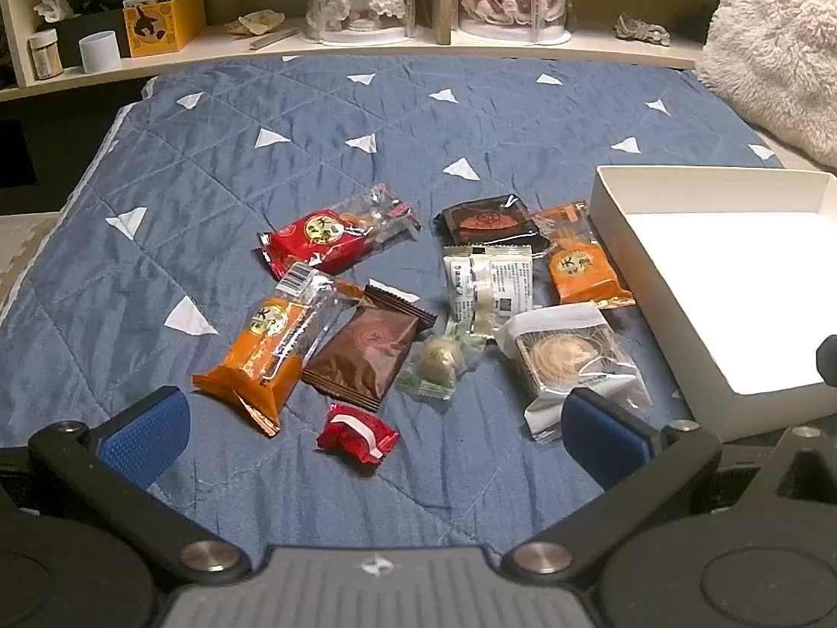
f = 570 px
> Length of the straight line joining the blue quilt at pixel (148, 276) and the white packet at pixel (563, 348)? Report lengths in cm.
approximately 30.5 centimeters
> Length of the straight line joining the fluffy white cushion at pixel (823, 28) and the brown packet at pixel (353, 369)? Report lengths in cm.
approximately 74.4 centimeters
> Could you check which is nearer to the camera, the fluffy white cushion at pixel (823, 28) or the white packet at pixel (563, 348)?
the white packet
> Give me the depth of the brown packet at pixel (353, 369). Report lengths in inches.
approximately 13.9 inches
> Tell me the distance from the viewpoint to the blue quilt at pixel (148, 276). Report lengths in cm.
approximately 41.0 centimeters
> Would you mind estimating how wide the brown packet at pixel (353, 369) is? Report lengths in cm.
approximately 4.8 centimeters
